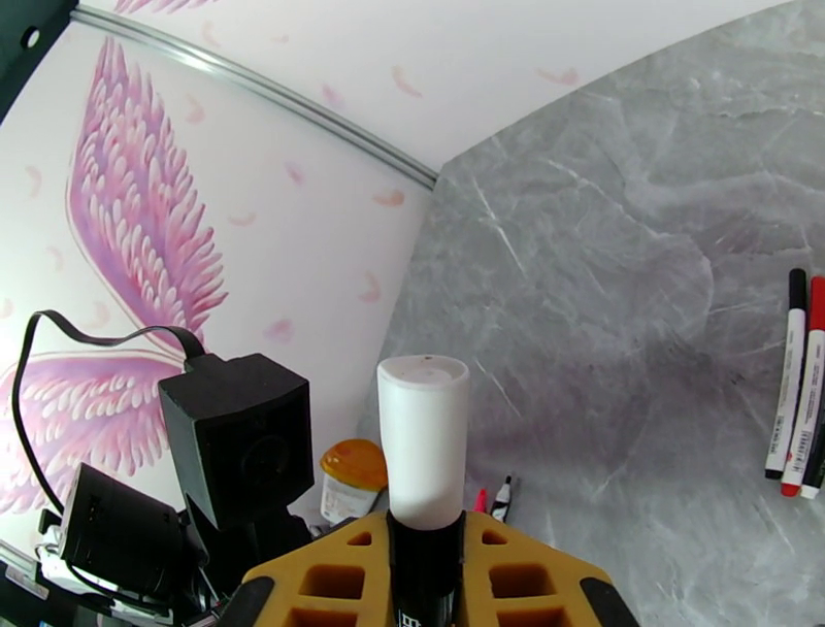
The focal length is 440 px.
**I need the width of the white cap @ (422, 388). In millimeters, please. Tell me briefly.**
15 mm wide.

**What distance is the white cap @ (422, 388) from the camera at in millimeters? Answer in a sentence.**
The white cap @ (422, 388) sits about 71 mm away.

